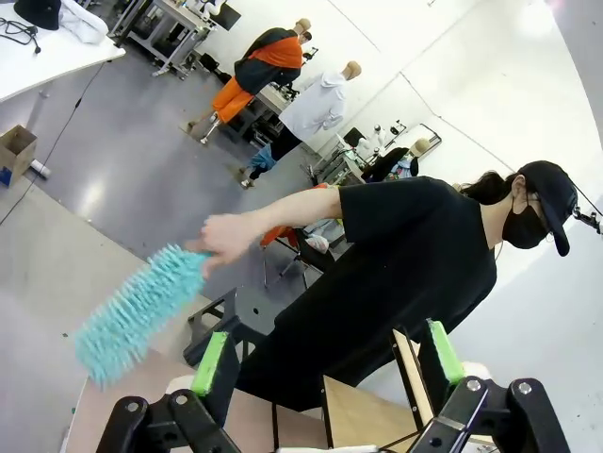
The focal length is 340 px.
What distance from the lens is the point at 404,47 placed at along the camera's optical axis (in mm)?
5121

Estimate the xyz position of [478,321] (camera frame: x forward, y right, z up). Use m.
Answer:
(2.106, 1.221, -0.621)

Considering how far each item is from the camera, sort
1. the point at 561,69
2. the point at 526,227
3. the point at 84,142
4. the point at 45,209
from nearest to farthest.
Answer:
the point at 526,227
the point at 45,209
the point at 84,142
the point at 561,69

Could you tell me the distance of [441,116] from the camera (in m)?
5.408

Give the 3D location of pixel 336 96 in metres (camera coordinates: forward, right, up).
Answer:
(3.003, 0.319, 1.256)

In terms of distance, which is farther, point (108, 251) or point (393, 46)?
point (393, 46)

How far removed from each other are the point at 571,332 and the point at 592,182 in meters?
1.546

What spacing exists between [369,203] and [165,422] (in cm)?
69.9

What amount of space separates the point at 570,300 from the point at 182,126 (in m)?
4.003

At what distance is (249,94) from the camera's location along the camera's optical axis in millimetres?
3263

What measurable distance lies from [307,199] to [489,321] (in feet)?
6.686

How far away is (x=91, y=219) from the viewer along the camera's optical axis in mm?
1736

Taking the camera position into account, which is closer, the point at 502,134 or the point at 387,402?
the point at 387,402

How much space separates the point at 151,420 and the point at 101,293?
5.687 ft

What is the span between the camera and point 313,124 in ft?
10.284

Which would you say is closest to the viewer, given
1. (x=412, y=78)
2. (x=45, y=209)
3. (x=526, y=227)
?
(x=526, y=227)

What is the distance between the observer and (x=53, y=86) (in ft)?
6.796

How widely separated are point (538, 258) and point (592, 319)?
1553mm

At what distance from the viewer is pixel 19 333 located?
1021mm

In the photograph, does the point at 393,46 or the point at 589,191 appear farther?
the point at 393,46

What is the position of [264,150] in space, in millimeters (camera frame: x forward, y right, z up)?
(3279, -376, 798)

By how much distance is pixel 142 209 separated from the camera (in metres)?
2.142

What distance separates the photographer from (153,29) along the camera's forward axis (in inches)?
147.61
